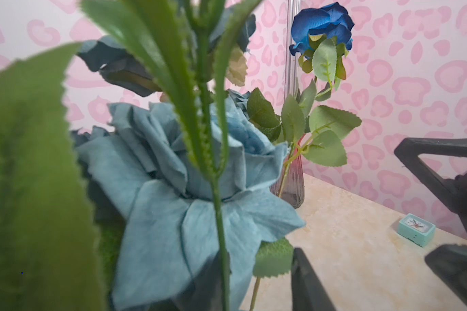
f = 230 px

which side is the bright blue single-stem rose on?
right
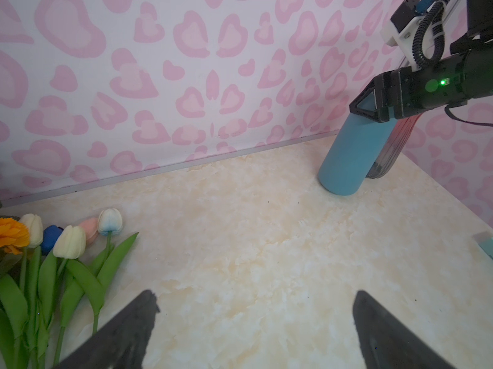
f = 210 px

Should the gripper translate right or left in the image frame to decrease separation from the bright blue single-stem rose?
left
